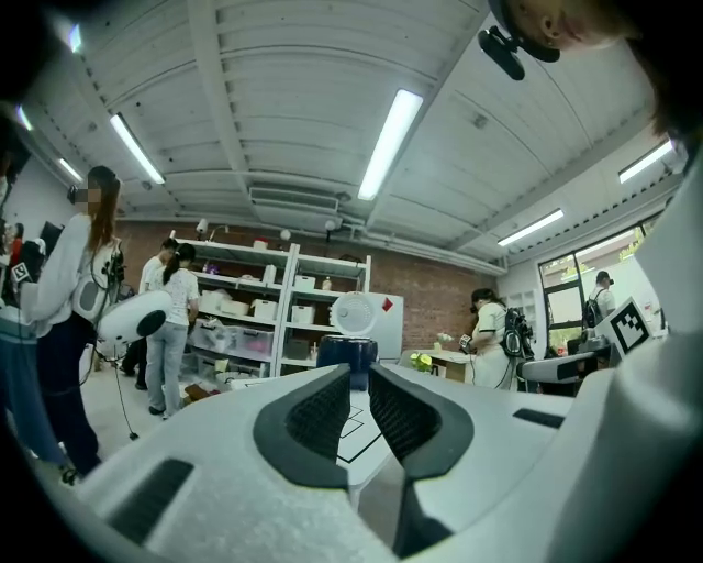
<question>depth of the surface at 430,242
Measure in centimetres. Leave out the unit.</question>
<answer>335</answer>
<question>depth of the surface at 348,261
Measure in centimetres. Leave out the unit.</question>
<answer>218</answer>
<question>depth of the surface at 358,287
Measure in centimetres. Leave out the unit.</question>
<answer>265</answer>
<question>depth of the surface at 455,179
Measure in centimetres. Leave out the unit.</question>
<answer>172</answer>
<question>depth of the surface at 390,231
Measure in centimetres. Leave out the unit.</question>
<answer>311</answer>
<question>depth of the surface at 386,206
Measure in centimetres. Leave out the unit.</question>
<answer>243</answer>
